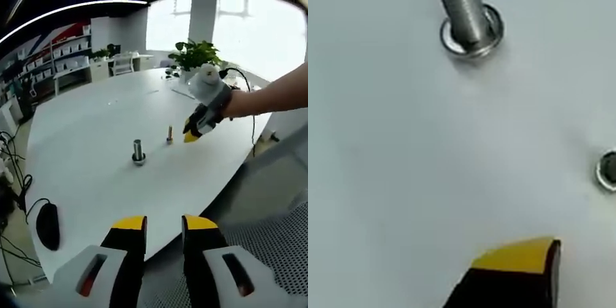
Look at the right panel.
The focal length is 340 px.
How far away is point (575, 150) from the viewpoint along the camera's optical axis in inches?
6.58

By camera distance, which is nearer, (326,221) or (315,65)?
(326,221)

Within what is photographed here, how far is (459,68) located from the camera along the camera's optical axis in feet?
0.65

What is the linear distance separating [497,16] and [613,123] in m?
0.09

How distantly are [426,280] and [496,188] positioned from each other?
64 mm

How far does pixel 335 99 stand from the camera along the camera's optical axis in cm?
21.9

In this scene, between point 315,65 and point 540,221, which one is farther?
point 315,65

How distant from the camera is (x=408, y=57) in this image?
0.21 metres

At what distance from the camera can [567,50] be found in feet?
0.60

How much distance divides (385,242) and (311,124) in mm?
96

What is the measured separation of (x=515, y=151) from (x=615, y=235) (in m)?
0.07

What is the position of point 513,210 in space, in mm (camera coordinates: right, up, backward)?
(25, -29, -168)

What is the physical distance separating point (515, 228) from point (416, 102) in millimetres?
92

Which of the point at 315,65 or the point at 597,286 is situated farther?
the point at 315,65

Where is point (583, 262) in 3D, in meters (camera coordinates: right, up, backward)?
(0.055, -0.056, -0.152)

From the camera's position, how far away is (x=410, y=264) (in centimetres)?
17.6

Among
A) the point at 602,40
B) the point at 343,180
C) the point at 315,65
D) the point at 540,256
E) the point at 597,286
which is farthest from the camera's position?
the point at 315,65

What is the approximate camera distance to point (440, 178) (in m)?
0.18

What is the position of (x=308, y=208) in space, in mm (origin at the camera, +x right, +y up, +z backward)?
(-103, -39, -202)

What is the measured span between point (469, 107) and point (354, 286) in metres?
0.13

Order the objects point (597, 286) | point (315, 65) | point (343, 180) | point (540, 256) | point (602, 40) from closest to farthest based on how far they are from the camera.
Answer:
1. point (540, 256)
2. point (597, 286)
3. point (602, 40)
4. point (343, 180)
5. point (315, 65)

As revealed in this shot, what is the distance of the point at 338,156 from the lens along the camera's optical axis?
0.674 feet

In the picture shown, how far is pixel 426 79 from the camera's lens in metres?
0.20
